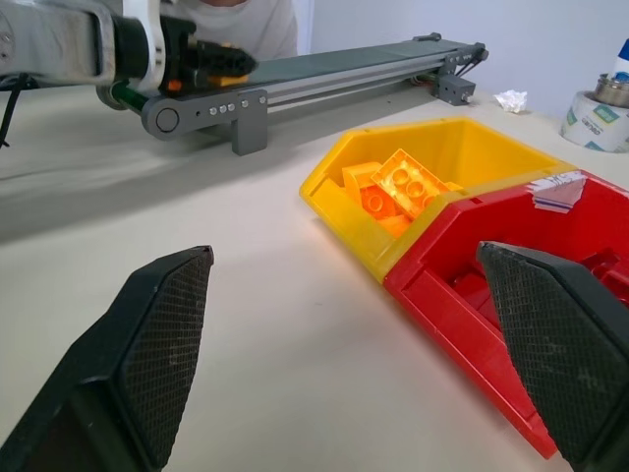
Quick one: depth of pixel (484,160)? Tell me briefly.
35.2 centimetres, roughly.

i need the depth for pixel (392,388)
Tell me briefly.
Roughly 21.0 centimetres.

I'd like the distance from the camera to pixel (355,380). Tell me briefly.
About 21.2 centimetres from the camera.

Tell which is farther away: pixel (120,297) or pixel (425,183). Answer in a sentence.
Pixel (425,183) is further.

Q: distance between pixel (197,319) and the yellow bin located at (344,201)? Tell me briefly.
Roughly 21.7 centimetres.

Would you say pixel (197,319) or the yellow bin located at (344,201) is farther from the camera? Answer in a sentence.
The yellow bin located at (344,201), it's more distant.

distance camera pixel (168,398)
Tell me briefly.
Looks like 7.0 centimetres.

